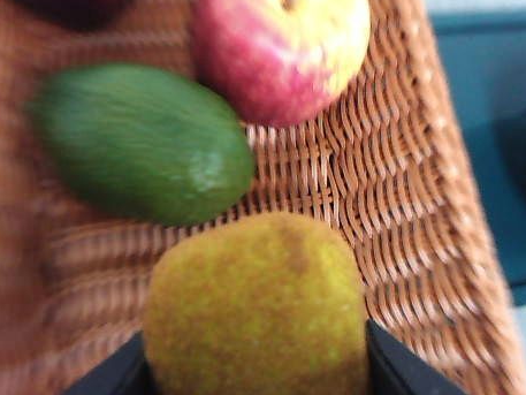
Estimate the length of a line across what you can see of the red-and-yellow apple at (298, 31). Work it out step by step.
Actual span ≈ 6.5 cm
Edges: (192, 31), (370, 31)
Span in the image = 370 - 192 = 178 px
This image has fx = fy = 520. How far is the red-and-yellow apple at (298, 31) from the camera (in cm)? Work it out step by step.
Depth = focal length × actual span / span in the image = 520 × 6.5 / 178 = 19.0 cm
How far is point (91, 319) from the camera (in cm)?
20.9
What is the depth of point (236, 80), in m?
0.193
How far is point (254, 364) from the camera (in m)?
0.092
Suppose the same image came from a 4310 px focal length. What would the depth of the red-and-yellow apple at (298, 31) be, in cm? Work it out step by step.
Depth = focal length × actual span / span in the image = 4310 × 6.5 / 178 = 157.4 cm
